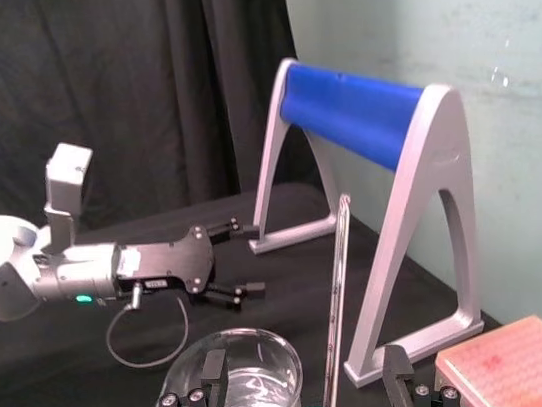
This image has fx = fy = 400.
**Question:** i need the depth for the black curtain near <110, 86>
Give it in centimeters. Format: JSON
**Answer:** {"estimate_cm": 117.4}

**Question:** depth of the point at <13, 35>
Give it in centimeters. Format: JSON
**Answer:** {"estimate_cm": 112.1}

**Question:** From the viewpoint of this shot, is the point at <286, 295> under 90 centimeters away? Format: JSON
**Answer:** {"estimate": true}

